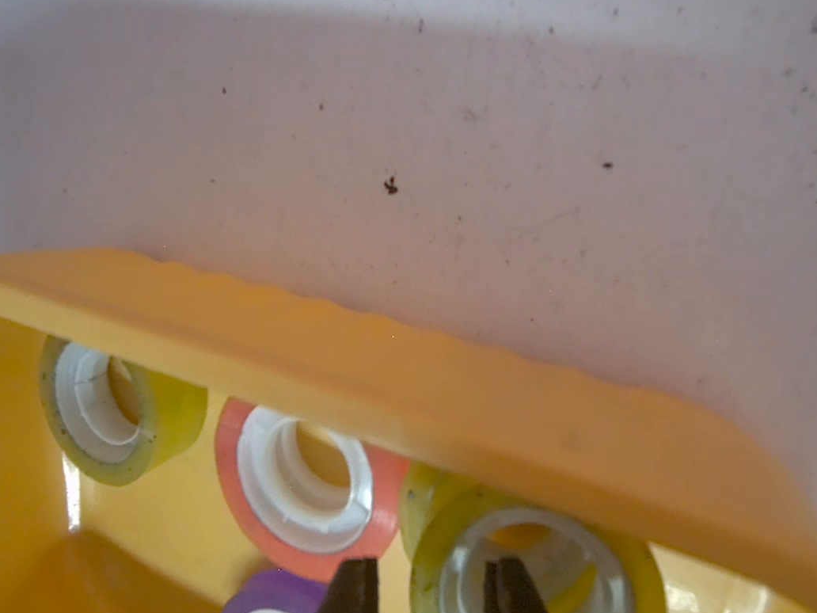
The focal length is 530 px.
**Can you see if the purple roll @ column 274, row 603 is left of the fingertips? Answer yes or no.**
yes

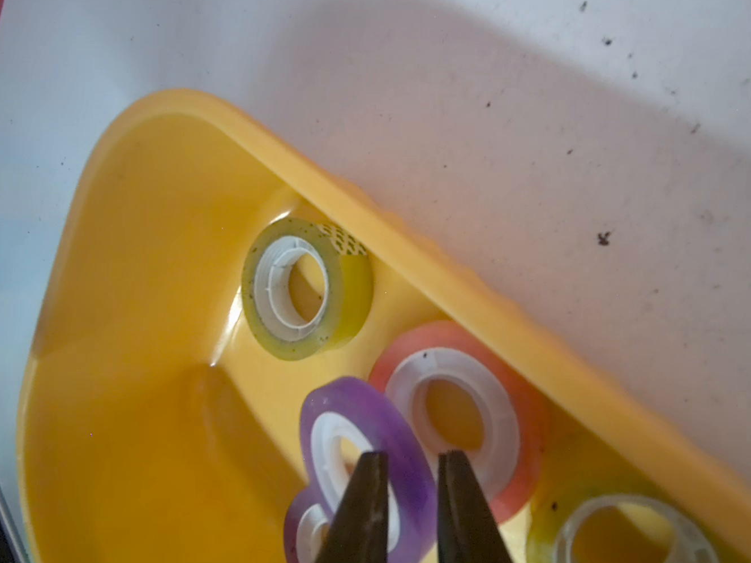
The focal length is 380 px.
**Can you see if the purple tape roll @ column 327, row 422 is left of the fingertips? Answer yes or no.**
yes

